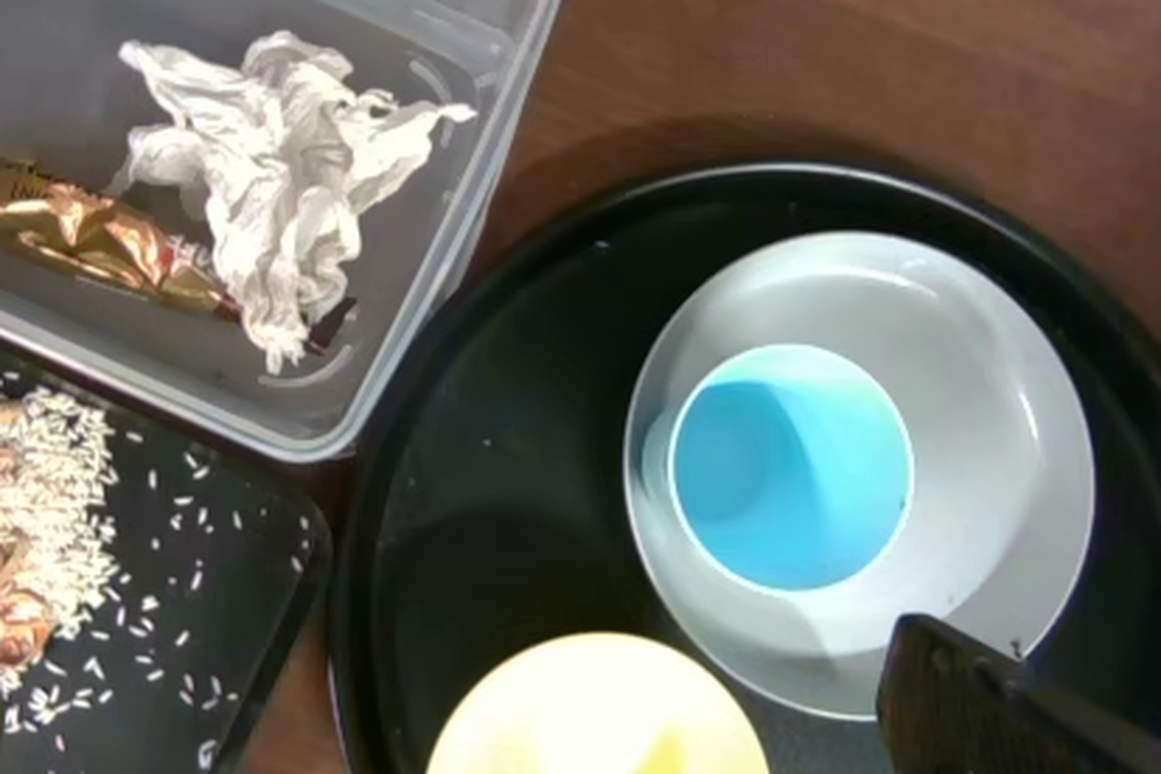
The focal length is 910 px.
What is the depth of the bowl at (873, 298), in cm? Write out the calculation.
Physical size: about 18.7 cm
Opposite edges: (644, 557), (1067, 376)
Size in pixels = sqrt((1067 - 644)^2 + (557 - 376)^2) = 460 px
Depth = focal length * physical size / size in pixels = 910 * 18.7 / 460 = 37.0 cm
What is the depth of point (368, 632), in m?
0.351
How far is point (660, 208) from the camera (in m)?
0.375
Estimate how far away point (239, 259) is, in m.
0.319
